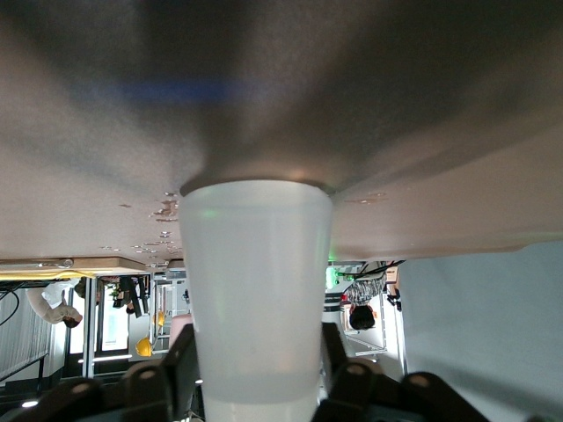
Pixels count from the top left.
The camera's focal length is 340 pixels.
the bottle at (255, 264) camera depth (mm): 123
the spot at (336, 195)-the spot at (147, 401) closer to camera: spot at (147, 401)
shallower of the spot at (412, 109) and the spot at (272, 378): spot at (412, 109)
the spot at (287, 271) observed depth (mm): 126
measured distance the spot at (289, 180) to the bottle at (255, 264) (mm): 37
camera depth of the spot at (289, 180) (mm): 137
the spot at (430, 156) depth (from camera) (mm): 114
